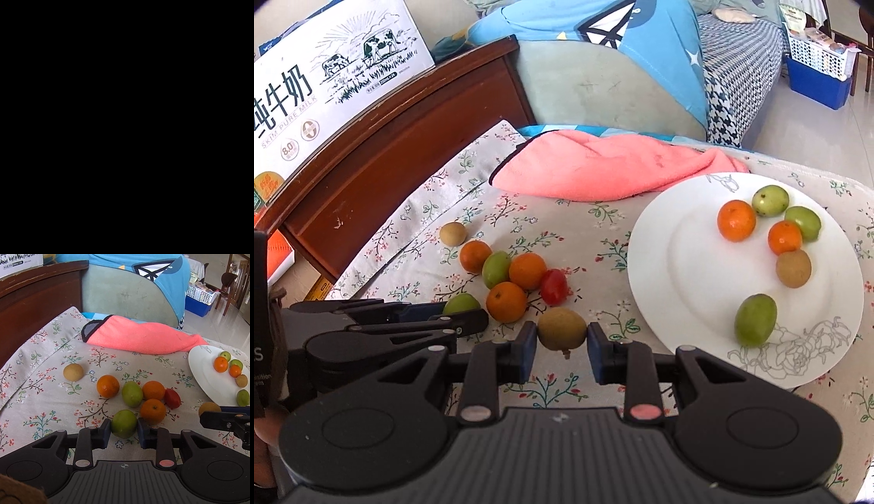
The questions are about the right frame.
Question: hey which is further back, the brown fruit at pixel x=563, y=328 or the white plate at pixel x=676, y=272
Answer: The white plate.

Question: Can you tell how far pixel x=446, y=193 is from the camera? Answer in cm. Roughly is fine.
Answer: Its depth is about 38 cm.

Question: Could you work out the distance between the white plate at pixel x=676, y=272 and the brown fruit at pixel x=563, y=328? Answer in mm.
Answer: Straight line: 111 mm.

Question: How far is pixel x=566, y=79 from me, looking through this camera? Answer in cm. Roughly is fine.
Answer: 39 cm, roughly.

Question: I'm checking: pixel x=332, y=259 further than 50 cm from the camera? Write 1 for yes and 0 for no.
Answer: 0

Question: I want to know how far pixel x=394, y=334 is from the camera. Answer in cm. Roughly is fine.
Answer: Depth: 13 cm.

